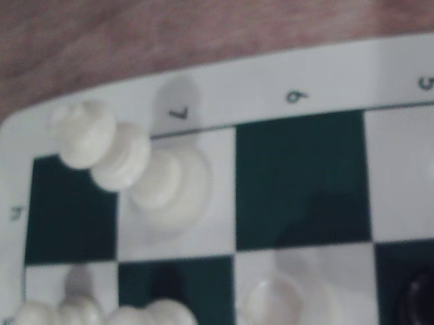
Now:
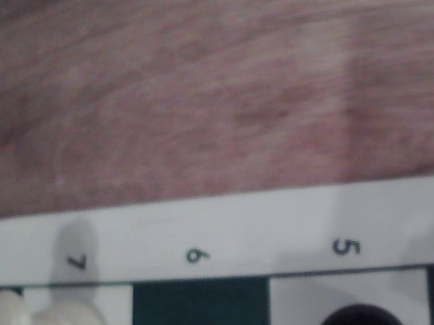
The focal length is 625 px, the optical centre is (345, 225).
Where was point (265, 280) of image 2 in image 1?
[360, 112]
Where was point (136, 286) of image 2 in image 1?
[239, 127]
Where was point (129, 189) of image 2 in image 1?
[227, 48]
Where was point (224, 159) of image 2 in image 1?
[316, 18]
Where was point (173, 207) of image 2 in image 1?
[271, 59]
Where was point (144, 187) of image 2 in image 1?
[242, 45]
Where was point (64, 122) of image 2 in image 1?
[158, 1]
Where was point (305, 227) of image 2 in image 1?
[393, 68]
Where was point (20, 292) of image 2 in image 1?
hidden
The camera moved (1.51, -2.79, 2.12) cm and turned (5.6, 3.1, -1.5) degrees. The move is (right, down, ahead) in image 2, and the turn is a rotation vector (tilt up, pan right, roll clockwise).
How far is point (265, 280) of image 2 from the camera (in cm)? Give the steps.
In image 1: (360, 112)
Lens distortion: small
Without the rotation = (360, 112) rotated by (-5.6, -3.1, 1.5) degrees = (328, 174)
Shift in y = 174 - 280 = -106 px
Pixels from centre = 174 - 225 = -51 px
Depth = (focal length * move down - pixels from centre * move ahead) / shift = (625 * (-2.79) - (-51) * 2.12) / (-106) = (-1743.75 - (-108.12)) / (-106) = -1635.63 / (-106) = 15.4 cm
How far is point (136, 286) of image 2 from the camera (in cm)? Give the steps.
In image 1: (239, 127)
Lens distortion: too large to triangulate
Depth ~ 15.4 cm
